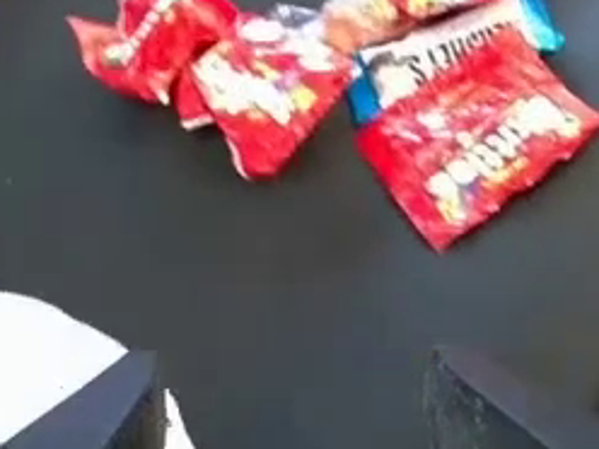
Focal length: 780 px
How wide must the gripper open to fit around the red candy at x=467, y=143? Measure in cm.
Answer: 8.3 centimetres.
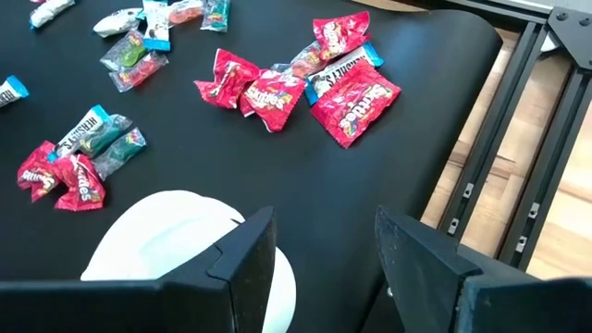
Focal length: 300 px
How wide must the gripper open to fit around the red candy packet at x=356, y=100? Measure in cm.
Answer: 8.1 centimetres.
